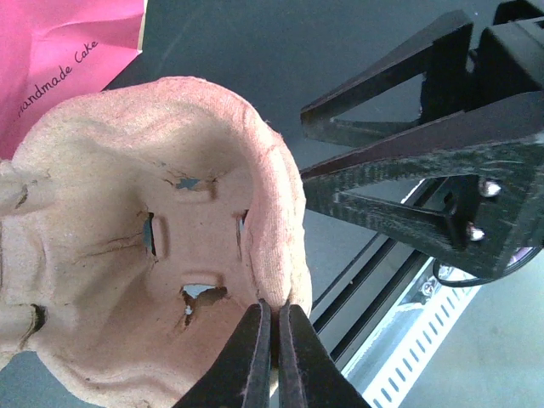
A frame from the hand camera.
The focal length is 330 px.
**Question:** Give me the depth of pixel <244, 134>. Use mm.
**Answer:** Its depth is about 91 mm.

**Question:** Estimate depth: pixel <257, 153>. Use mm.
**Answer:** I'd say 90 mm.

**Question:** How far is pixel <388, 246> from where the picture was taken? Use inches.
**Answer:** Maybe 11.8 in.

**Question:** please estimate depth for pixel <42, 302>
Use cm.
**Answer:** It's about 12.4 cm away.

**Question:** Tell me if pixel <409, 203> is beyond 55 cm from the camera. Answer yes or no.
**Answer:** no

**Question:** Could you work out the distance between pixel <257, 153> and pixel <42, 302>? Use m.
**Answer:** The distance is about 0.102 m.

